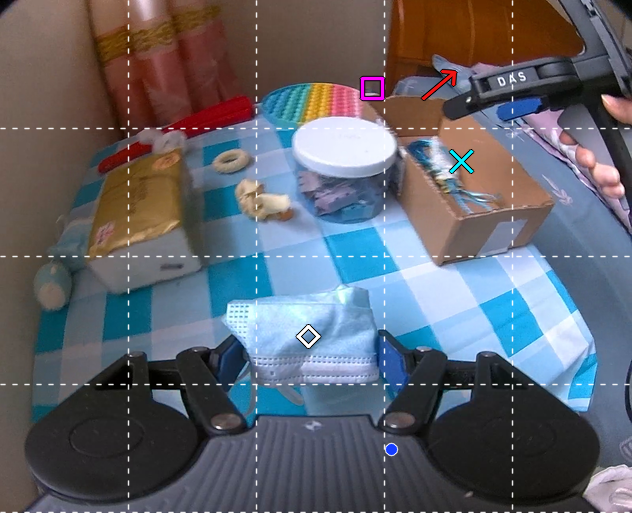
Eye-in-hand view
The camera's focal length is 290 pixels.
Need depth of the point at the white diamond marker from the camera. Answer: Roughly 5.0 inches from the viewpoint.
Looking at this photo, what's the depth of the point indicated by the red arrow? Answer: Approximately 32.8 inches.
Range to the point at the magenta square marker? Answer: Its depth is about 44.9 inches.
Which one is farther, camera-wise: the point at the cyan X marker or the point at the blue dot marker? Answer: The point at the cyan X marker is the farther one.
